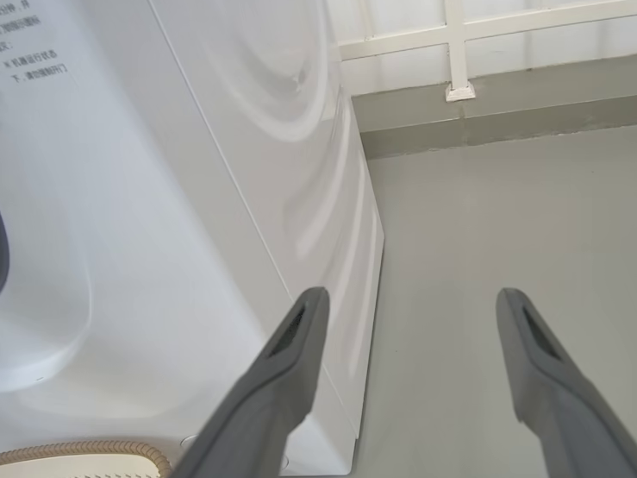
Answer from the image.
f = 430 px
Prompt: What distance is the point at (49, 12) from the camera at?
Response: The camera is 0.207 meters from the point at (49, 12).

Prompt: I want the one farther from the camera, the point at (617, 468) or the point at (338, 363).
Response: Probably the point at (338, 363).

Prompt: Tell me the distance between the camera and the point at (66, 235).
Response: It's roughly 0.319 meters from the lens.

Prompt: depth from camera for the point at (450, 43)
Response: The depth is 1.068 meters.

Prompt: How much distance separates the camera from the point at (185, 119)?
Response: Depth: 0.268 meters.

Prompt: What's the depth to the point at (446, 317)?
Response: Roughly 0.643 meters from the viewpoint.

